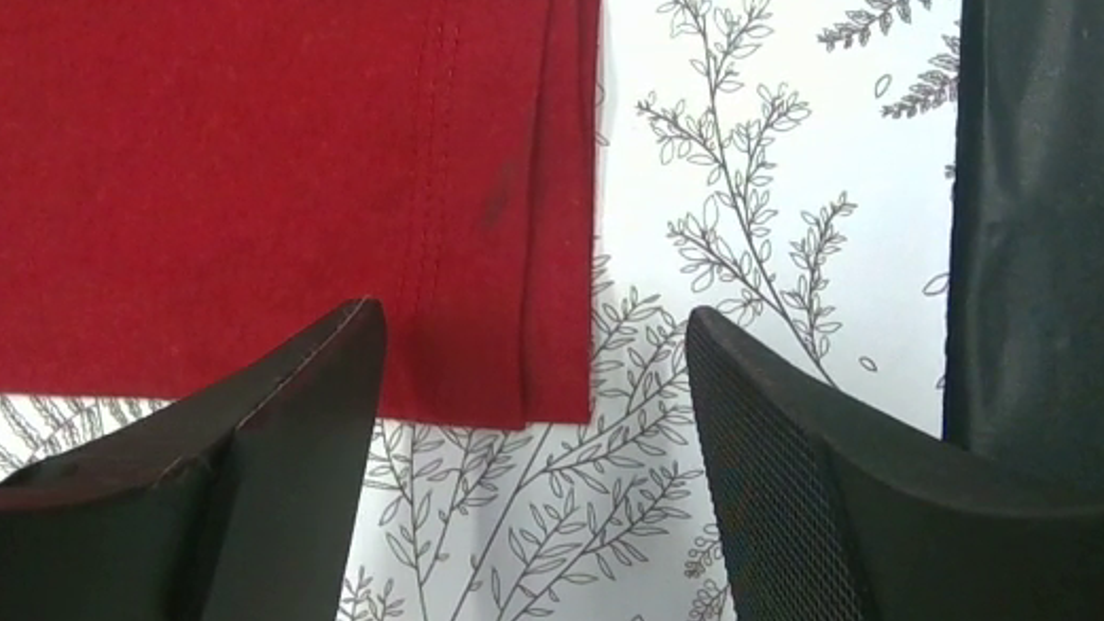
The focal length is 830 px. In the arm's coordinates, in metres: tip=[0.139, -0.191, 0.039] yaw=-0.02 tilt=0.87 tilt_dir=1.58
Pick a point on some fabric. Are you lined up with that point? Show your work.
Fabric: pixel (1092, 219)
Where the gripper would land, going straight down: (534, 308)
Error right in the picture: about 0.115 m
Error up in the picture: about 0.018 m
Picture right, in the arm's axes = (cos(yaw), sin(yaw)) = (cos(-0.02), sin(-0.02)) = (1.000, -0.020)
Picture up, in the arm's axes = (-sin(yaw), cos(yaw)) = (0.020, 1.000)
Move = error right * picture right + error up * picture up = 0.115 * (1.000, -0.020) + 0.018 * (0.020, 1.000) = (0.115, 0.016) m
New position = tip + move = (0.139, -0.191) + (0.115, 0.016) = (0.254, -0.175) m
Distance to move = sqrt(0.115^2 + 0.016^2) = 0.116 m
Lined up (within 0.02 m)? 0.116 >= 0.02, so no
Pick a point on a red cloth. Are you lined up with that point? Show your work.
Red cloth: pixel (240, 3)
Where the gripper would land, going straight down: (534, 308)
Error right in the picture: about -0.061 m
Error up in the picture: about 0.064 m
Picture right, in the arm's axes = (cos(yaw), sin(yaw)) = (cos(-0.02), sin(-0.02)) = (1.000, -0.020)
Picture up, in the arm's axes = (-sin(yaw), cos(yaw)) = (0.020, 1.000)
Move = error right * picture right + error up * picture up = -0.061 * (1.000, -0.020) + 0.064 * (0.020, 1.000) = (-0.060, 0.065) m
New position = tip + move = (0.139, -0.191) + (-0.060, 0.065) = (0.079, -0.126) m
Distance to move = sqrt((-0.060)^2 + 0.065^2) = 0.088 m
Lined up (within 0.02 m)? 0.088 >= 0.02, so no
